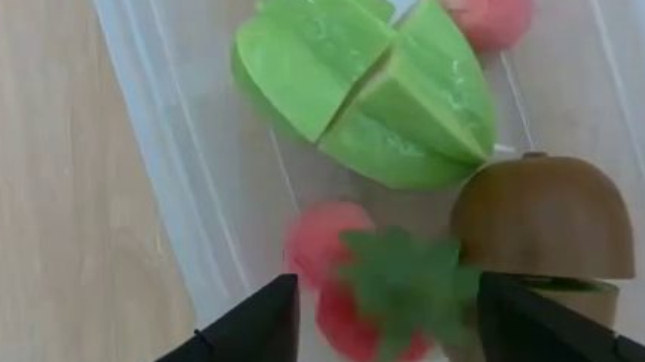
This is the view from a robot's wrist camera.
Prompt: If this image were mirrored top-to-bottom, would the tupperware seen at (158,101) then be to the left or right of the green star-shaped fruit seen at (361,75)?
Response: left

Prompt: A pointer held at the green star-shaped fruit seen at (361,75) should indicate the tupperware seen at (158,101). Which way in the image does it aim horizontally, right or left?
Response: left

